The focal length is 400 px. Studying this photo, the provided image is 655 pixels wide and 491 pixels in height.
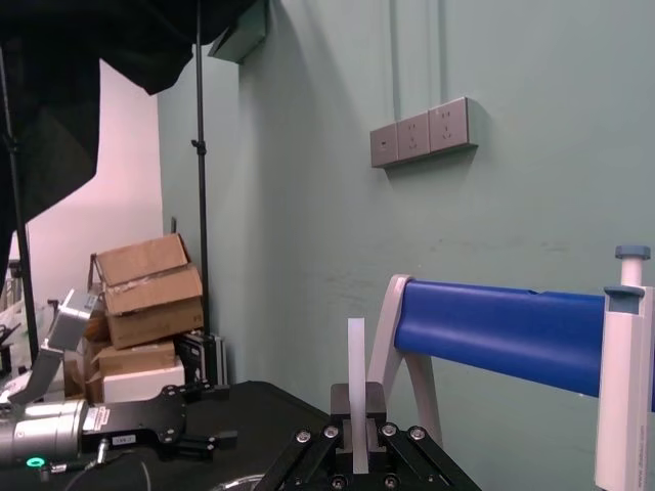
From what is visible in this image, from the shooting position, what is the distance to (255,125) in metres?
1.463

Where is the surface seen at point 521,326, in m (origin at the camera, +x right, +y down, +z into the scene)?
(0.147, 0.058, 0.311)

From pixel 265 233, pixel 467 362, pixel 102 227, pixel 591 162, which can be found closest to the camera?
pixel 467 362

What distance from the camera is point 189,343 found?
1.767 meters

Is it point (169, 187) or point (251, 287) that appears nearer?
point (251, 287)

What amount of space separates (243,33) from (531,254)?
1.194m

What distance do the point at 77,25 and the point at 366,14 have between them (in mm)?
728

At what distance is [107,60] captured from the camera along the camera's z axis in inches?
43.63

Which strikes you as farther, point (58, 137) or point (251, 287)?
point (251, 287)

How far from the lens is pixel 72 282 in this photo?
2.265 metres

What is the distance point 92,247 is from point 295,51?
5.799 feet

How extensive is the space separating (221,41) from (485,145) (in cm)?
109.5

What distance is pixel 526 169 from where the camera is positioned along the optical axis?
0.693m

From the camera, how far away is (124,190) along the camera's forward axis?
2392mm

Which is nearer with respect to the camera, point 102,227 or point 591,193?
point 591,193

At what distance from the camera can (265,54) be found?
1.379 m

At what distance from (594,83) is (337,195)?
643 mm

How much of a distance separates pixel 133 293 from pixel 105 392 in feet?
1.307

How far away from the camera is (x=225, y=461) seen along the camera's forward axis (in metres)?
0.567

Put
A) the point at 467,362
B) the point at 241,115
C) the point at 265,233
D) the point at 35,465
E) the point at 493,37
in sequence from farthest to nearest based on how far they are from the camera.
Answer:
the point at 241,115 > the point at 265,233 > the point at 493,37 > the point at 35,465 > the point at 467,362

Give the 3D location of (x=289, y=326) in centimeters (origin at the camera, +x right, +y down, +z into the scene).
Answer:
(-14.2, 25.1, 135.4)

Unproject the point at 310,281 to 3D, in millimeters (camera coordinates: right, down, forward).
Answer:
(-64, 91, 1237)

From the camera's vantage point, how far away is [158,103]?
2.458 m
